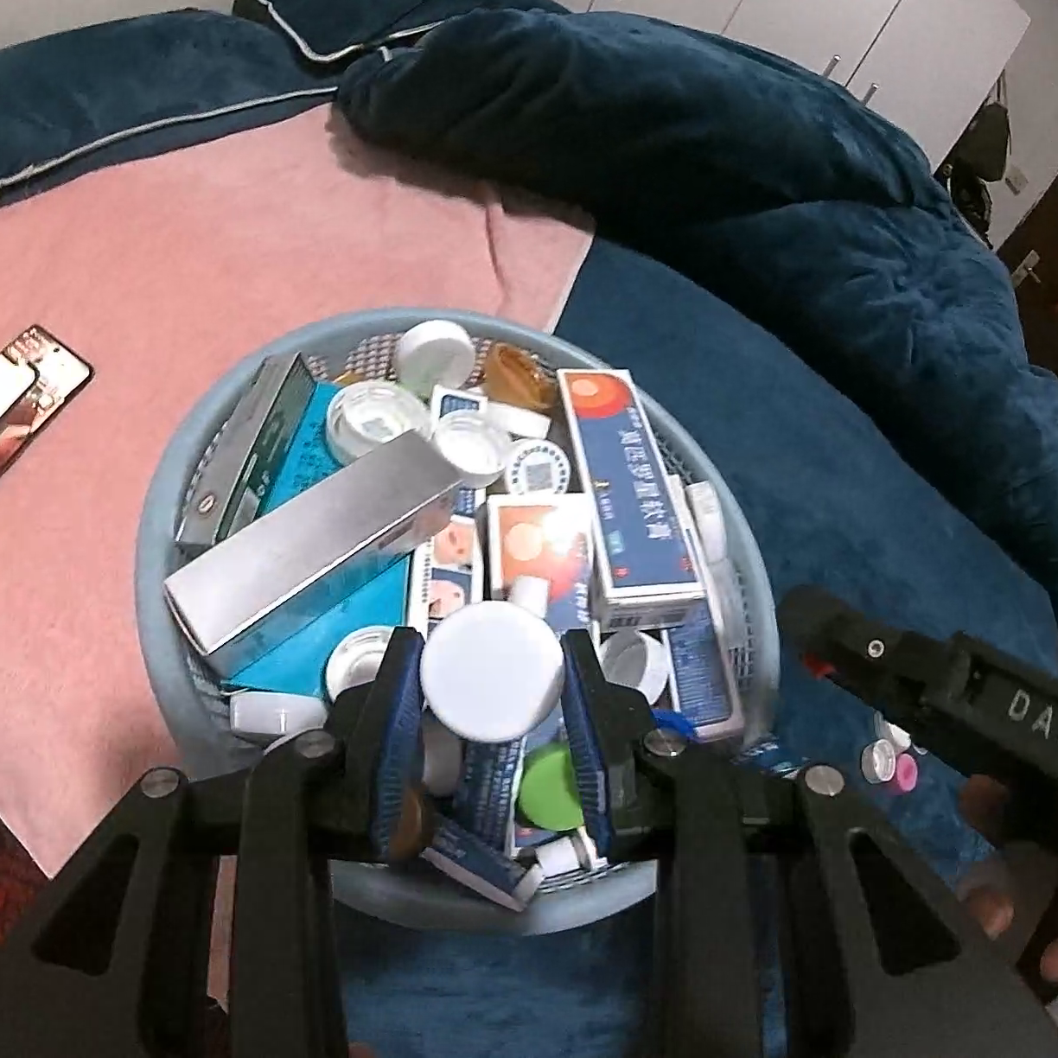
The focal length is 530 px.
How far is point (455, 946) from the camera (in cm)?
15.3
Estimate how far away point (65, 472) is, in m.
0.206
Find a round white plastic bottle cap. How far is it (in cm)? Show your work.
Pixel: (435, 353)
Edge pixels: (395, 370), (472, 343)
Size in the image = sqrt((472 - 395)^2 + (370 - 343)^2) = 82 px
Actual size: about 3.7 cm
Depth = focal length * actual size / size in the image = 530 * 3.7 / 82 = 23.9 cm
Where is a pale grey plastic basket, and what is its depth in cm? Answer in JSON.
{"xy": [358, 341], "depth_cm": 22.1}
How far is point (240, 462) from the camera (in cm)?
15.5
